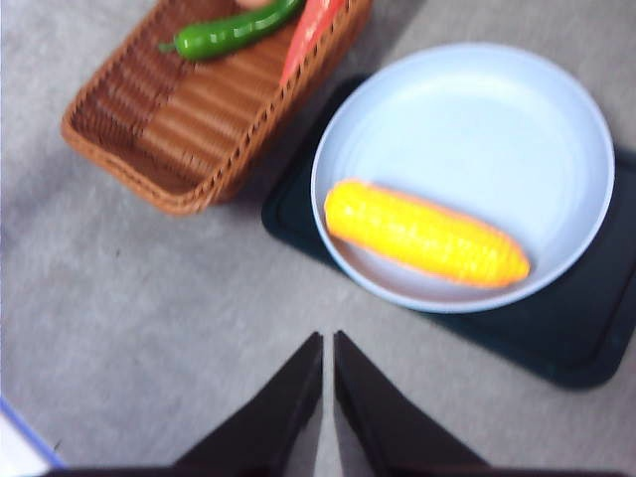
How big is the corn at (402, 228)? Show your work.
Real size ≈ 13.5 cm
Endpoints: (325, 201), (527, 272)
Size in the image = sqrt((527 - 325)^2 + (272 - 201)^2) = 214 px
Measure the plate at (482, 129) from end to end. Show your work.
Real size ≈ 19.4 cm
Endpoints: (312, 178), (613, 178)
Size in the image = 613 - 312 = 301 px
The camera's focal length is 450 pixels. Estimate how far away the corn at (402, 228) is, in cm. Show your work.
Distance = focal length * real size / size in the image = 450 * 13.5 / 214 = 28.4 cm
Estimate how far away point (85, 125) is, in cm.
39.5
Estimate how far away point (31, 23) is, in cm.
59.5
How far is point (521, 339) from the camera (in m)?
0.278
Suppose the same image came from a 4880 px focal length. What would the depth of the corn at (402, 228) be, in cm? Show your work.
Distance = focal length * real size / size in the image = 4880 * 13.5 / 214 = 307.9 cm
